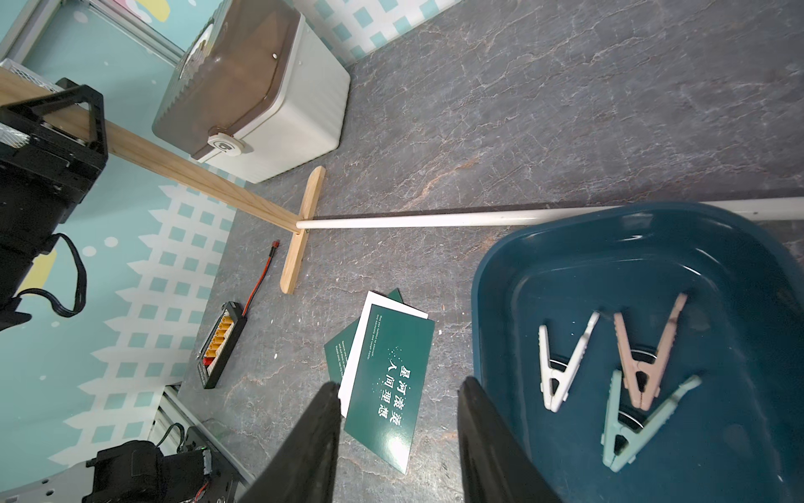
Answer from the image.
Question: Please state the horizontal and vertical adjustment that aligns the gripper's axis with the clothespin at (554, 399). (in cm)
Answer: It's 12.0 cm right and 11.4 cm down.

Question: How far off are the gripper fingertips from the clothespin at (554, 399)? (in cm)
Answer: About 18.7 cm from the clothespin at (554, 399).

